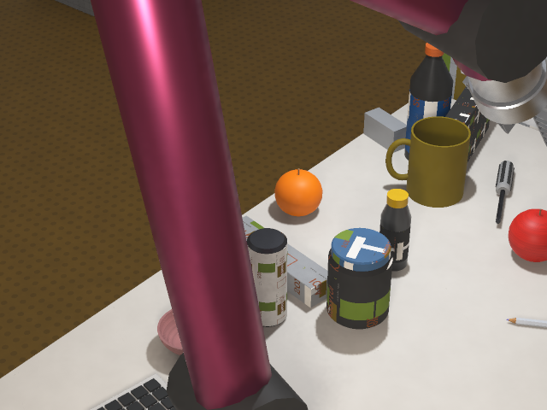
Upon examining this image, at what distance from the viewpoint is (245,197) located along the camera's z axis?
2.724 m

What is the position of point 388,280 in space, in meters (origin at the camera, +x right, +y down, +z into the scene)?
(0.152, 0.100, 1.379)

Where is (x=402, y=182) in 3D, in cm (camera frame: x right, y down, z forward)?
(21.0, -3.7, 169.8)

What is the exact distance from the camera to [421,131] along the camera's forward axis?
1.653 metres

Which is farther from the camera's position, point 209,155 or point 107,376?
point 107,376

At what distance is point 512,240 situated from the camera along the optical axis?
59.35 inches

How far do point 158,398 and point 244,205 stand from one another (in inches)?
56.42

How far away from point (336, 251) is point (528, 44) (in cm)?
50.4

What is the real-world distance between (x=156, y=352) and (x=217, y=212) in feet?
1.726

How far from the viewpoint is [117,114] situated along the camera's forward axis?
3074 millimetres

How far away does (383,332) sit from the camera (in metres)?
1.404

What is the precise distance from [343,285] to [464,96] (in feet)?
1.666

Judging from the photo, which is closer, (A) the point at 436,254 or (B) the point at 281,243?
(B) the point at 281,243

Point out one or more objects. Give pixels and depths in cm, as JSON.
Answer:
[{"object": "bottle", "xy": [397, 226], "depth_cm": 146.4}, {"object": "block", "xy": [384, 128], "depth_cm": 176.5}]

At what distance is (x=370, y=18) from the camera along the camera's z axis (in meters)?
3.602

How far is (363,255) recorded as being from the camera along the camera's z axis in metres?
1.353

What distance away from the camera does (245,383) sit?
1032mm
